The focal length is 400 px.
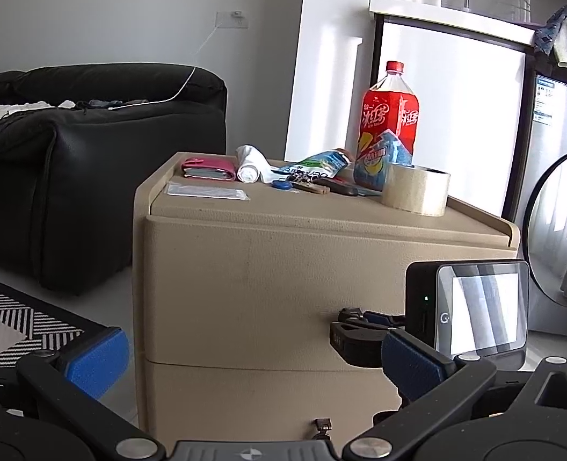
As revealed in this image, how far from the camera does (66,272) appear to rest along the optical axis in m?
0.922

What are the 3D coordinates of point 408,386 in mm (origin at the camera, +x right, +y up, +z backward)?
(40, -49, -116)

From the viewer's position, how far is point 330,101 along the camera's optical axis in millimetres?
1285

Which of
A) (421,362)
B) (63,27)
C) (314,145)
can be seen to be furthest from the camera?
(63,27)

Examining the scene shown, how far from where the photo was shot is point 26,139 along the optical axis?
839 mm

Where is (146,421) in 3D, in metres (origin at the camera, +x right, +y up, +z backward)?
(-0.161, -0.229, -0.421)

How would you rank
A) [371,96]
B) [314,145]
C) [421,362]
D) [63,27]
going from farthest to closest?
[63,27]
[314,145]
[371,96]
[421,362]

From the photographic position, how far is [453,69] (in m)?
1.048

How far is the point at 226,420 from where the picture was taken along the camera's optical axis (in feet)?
1.388

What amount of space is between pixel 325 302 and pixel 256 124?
1.576 meters

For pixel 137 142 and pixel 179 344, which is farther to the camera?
pixel 137 142

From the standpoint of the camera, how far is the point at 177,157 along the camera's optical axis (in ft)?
2.081

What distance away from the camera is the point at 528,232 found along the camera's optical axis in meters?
1.048

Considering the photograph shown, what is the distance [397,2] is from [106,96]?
128.6 centimetres

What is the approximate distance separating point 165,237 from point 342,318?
0.188 metres

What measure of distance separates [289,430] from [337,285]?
0.647ft

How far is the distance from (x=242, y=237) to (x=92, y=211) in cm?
70.6

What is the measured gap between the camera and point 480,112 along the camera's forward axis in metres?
1.057

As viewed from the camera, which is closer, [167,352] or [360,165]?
[167,352]

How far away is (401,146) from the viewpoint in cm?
60.6

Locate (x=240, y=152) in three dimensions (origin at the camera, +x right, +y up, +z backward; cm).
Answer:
(-6.7, 12.2, -61.8)

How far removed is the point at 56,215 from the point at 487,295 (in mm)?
937

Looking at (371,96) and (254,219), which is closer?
(254,219)
